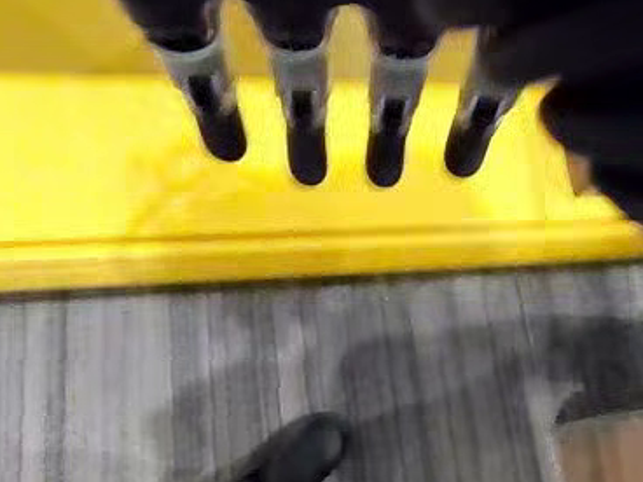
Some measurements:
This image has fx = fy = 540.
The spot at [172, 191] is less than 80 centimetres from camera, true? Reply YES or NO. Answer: YES
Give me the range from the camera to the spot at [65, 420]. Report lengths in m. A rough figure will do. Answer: 0.53
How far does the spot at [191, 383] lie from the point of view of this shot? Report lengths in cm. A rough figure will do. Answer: 55
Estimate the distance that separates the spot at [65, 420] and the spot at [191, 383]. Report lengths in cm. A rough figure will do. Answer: 12
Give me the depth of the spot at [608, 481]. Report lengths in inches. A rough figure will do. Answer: 19
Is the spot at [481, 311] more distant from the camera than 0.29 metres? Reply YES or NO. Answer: YES
